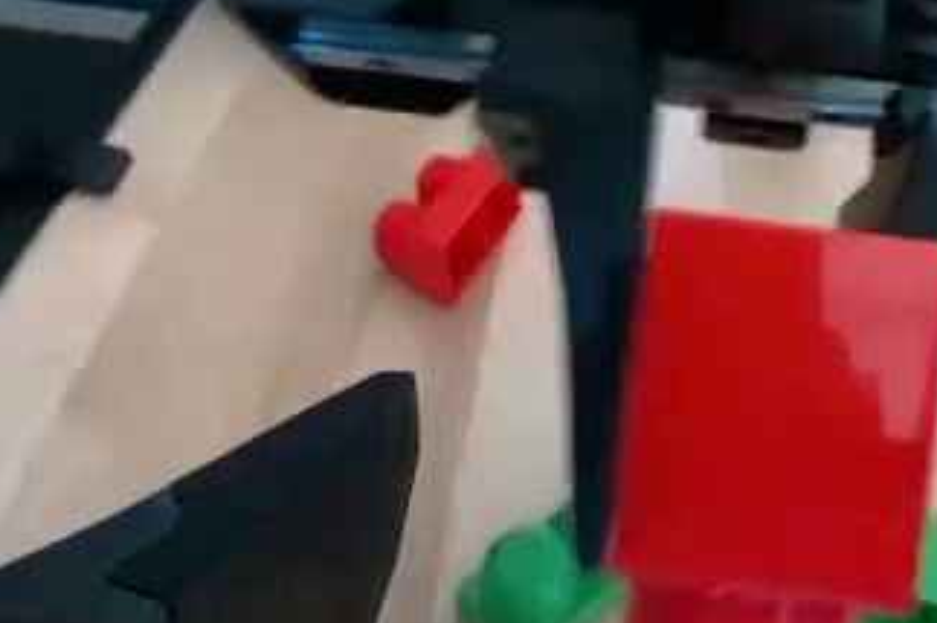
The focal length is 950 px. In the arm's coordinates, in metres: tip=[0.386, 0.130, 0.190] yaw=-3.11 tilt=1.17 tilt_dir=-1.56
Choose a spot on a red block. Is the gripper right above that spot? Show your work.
Red block: at (442, 230)
Spot straight below the gripper: (684, 481)
Error right in the image ≈ -0.066 m
Error up in the image ≈ 0.195 m
Image right, in the arm's axes = (cos(yaw), sin(yaw)) = (cos(-3.11), sin(-3.11)) = (-1.000, -0.032)
Image up, in the arm's axes = (-sin(yaw), cos(yaw)) = (0.032, -1.000)
Move = error right · image right + error up · image up = -0.066 · (-1.000, -0.032) + 0.195 · (0.032, -1.000) = (0.072, -0.193) m
Target = tip + move = (0.386, 0.130) + (0.072, -0.193) = (0.458, -0.063) m
Length of the move = √(0.072² + (-0.193)²) = 0.206 m
Lined up (within 0.02 m)? 0.206 ≥ 0.02, so no
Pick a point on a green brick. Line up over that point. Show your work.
Green brick: at (532, 601)
Spot straight below the gripper: (684, 481)
Error right in the image ≈ -0.023 m
Error up in the image ≈ 0.053 m (measured parallel to the ground, though from here the point appears below the landing spot)
Image right, in the arm's axes = (cos(yaw), sin(yaw)) = (cos(-3.11), sin(-3.11)) = (-1.000, -0.032)
Image up, in the arm's axes = (-sin(yaw), cos(yaw)) = (0.032, -1.000)
Move = error right · image right + error up · image up = -0.023 · (-1.000, -0.032) + 0.053 · (0.032, -1.000) = (0.025, -0.052) m
Target = tip + move = (0.386, 0.130) + (0.025, -0.052) = (0.411, 0.078) m
Length of the move = √(0.025² + (-0.052)²) = 0.058 m
Already lined up (within 0.02 m)? 0.058 ≥ 0.02, so no
